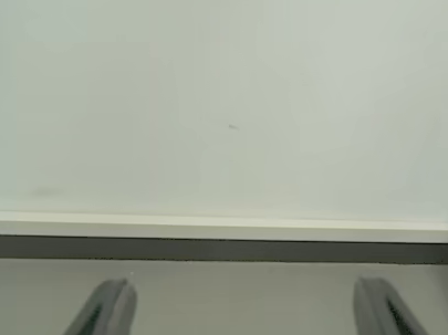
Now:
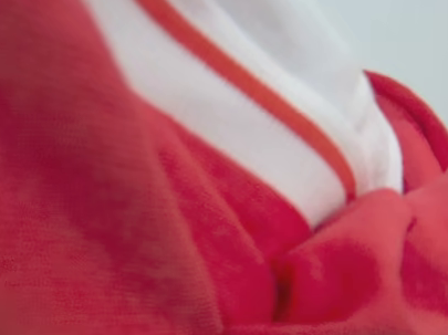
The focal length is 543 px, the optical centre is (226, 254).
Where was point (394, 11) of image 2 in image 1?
out of view
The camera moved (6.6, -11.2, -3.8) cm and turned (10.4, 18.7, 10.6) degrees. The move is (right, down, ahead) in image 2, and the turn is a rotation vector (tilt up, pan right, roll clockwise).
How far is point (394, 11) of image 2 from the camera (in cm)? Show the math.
Match in image 1: out of view, so can't triangulate
Estimated depth ≈ 61.4 cm
